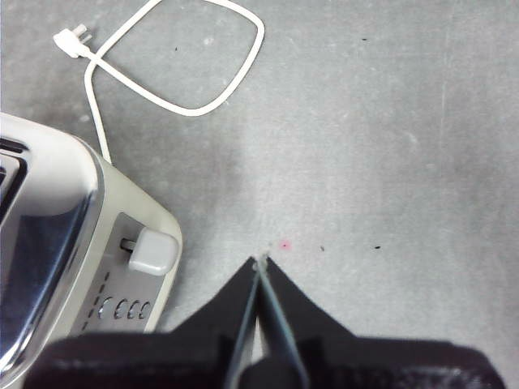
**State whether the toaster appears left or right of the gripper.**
left

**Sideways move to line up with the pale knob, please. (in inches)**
2.7 to the left

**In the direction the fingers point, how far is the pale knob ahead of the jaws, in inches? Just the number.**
3.2

